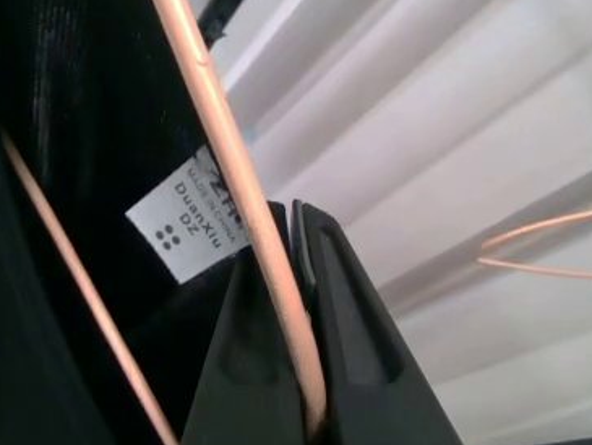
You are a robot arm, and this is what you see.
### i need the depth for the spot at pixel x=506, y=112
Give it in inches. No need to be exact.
Depth: 40 in.

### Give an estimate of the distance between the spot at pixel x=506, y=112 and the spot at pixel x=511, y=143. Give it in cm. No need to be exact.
I get 6 cm.

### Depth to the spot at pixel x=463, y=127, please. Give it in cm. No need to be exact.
I'd estimate 108 cm.

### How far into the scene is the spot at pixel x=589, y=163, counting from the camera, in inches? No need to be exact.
The spot at pixel x=589, y=163 sits about 36 in away.

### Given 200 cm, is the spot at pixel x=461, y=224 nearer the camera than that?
yes

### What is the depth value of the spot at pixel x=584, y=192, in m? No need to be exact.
The depth is 0.93 m.

